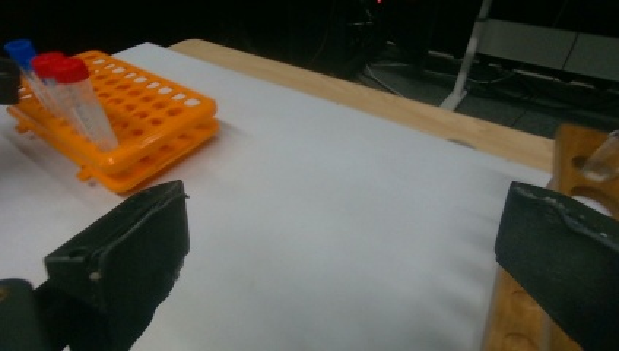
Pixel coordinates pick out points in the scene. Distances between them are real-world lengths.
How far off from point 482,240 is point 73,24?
1.273 m

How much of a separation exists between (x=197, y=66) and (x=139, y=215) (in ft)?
1.562

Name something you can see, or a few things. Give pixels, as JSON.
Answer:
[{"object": "clear tube", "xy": [602, 161]}]

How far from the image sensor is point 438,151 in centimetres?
33.1

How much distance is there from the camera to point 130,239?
0.204 ft

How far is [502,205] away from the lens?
0.901 ft

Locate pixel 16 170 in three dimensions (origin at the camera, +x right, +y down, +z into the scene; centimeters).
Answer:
(-29.4, -0.5, 31.7)

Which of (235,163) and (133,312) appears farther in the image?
(235,163)

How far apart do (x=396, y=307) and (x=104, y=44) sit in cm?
129.5

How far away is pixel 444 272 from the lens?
0.228m

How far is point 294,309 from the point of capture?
0.210 meters

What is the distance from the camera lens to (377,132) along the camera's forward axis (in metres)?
0.357

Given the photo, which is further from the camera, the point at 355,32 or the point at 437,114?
the point at 355,32

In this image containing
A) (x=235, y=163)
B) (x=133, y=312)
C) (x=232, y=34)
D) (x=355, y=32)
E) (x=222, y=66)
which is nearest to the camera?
(x=133, y=312)

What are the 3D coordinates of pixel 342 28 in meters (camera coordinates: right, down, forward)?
(0.157, -0.689, 1.490)

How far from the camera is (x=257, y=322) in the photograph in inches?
8.05

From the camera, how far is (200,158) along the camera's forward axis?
0.327 metres

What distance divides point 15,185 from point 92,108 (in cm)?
14.9
